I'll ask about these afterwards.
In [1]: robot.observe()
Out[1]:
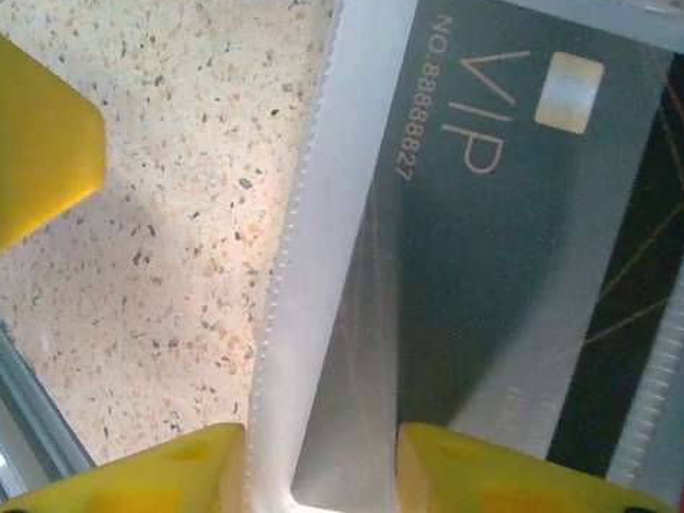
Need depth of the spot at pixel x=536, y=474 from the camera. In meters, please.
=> 0.073 meters
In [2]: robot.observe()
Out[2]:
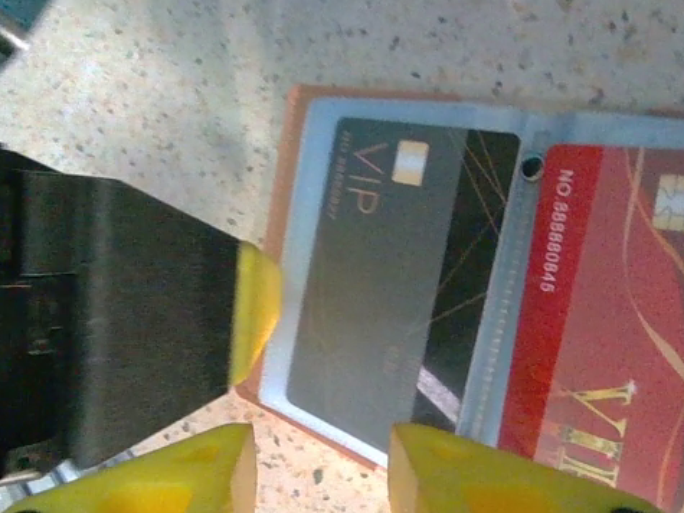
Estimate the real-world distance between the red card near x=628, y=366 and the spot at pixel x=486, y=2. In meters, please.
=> 0.096 meters
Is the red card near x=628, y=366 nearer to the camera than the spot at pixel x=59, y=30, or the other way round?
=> the red card near x=628, y=366
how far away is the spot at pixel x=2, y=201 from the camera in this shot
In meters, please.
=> 0.101 meters
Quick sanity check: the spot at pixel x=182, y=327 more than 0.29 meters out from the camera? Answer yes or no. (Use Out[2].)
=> no
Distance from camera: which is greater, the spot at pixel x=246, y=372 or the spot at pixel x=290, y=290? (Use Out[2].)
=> the spot at pixel x=290, y=290
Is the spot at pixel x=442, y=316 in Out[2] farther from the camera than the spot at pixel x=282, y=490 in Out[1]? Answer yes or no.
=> yes
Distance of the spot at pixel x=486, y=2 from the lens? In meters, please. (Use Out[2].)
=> 0.147 meters
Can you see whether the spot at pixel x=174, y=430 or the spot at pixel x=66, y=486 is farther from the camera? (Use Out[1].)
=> the spot at pixel x=174, y=430
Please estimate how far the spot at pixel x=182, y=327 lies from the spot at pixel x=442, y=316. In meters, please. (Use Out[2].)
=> 0.064 meters
